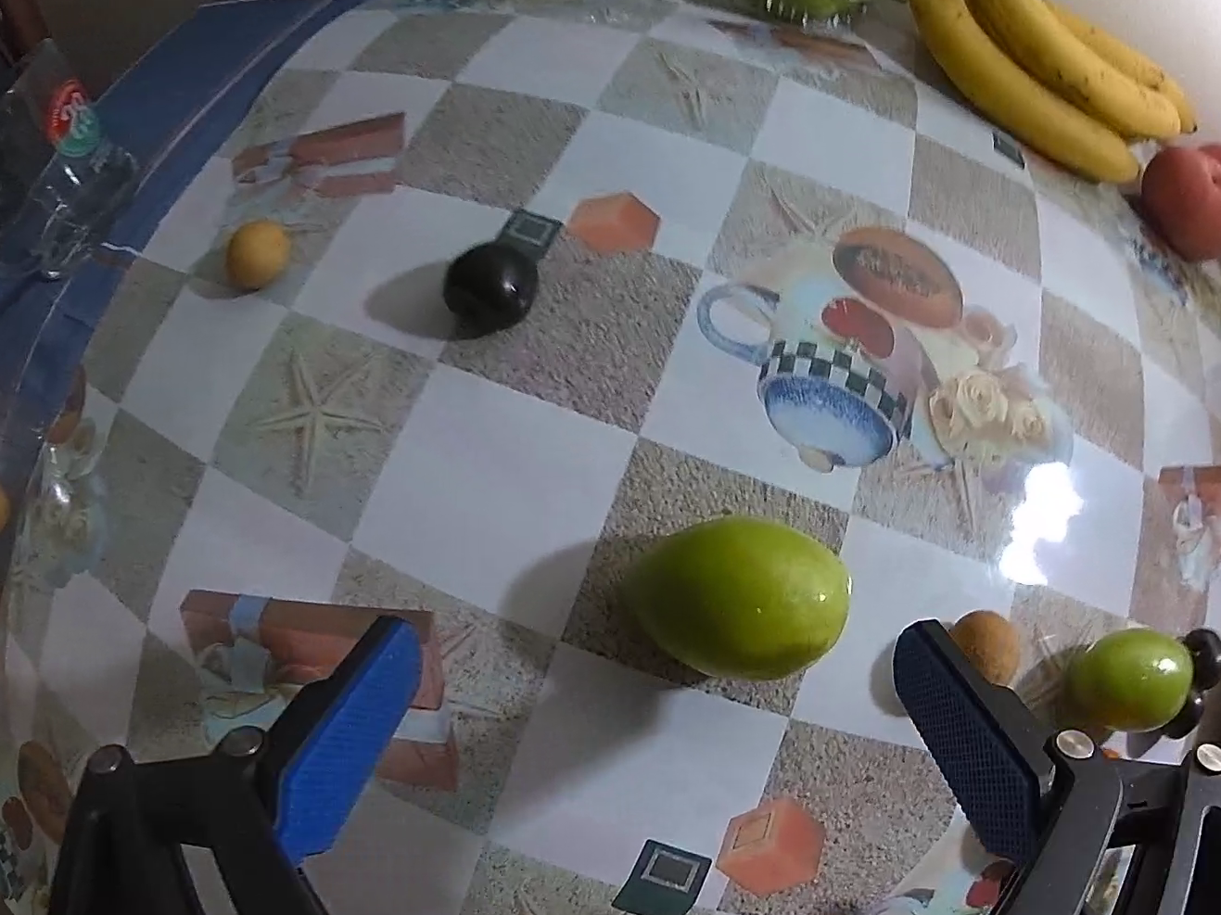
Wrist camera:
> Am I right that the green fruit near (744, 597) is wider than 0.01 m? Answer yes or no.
yes
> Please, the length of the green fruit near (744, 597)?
0.054 m
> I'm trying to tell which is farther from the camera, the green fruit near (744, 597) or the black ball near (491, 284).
the black ball
